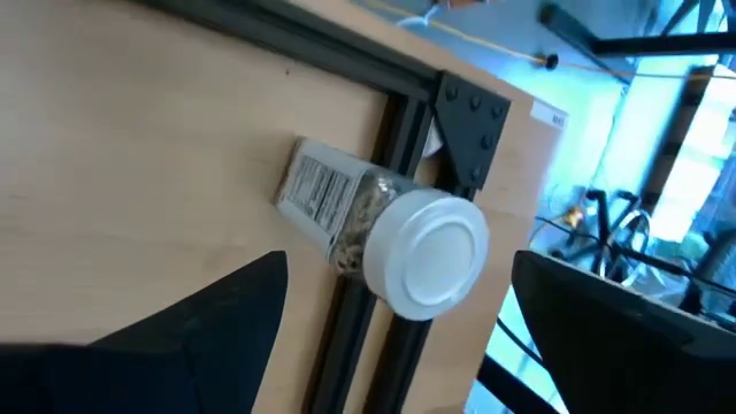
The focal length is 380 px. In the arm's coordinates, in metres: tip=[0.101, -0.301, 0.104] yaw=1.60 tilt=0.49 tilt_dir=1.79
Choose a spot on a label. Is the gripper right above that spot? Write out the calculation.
Label: pixel (311, 188)
Going straight down, the gripper lands at: (344, 228)
Gap right in the image ≈ 0.001 m
Gap up in the image ≈ 0.008 m
Image right, in the arm's axes = (cos(yaw), sin(yaw)) = (cos(1.60), sin(1.60)) = (-0.029, 1.000)
Image up, in the arm's axes = (-sin(yaw), cos(yaw)) = (-1.000, -0.029)
Move = gap right × image right + gap up × image up = 0.001 × (-0.029, 1.000) + 0.008 × (-1.000, -0.029) = (-0.008, 0.001) m
New position = tip + move = (0.101, -0.301) + (-0.008, 0.001) = (0.093, -0.300) m
Distance to move = √((-0.008)² + 0.001²) = 0.008 m
Lined up (within 0.02 m)? 0.008 < 0.02, so yes
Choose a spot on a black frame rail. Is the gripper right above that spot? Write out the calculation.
Black frame rail: pixel (346, 336)
Going straight down, the gripper lands at: (344, 228)
Gap right in the image ≈ 0.030 m
Gap up in the image ≈ -0.099 m
Image right, in the arm's axes = (cos(yaw), sin(yaw)) = (cos(1.60), sin(1.60)) = (-0.029, 1.000)
Image up, in the arm's axes = (-sin(yaw), cos(yaw)) = (-1.000, -0.029)
Move = gap right × image right + gap up × image up = 0.030 × (-0.029, 1.000) + (-0.099) × (-1.000, -0.029) = (0.098, 0.033) m
New position = tip + move = (0.101, -0.301) + (0.098, 0.033) = (0.199, -0.268) m
Distance to move = √(0.098² + 0.033²) = 0.103 m
Lined up (within 0.02 m)? 0.103 ≥ 0.02, so no
